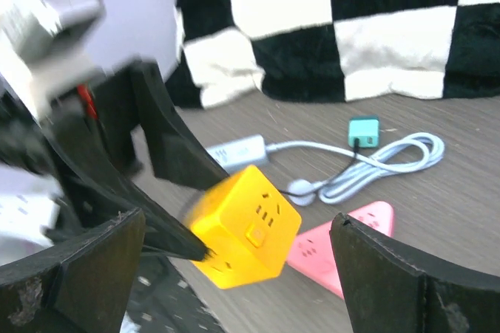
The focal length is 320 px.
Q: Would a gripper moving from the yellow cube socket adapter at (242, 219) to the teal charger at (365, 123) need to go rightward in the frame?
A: yes
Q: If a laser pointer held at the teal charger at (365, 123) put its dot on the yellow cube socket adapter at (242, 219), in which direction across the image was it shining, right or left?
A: left
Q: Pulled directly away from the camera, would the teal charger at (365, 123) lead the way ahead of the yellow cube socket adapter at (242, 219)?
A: yes
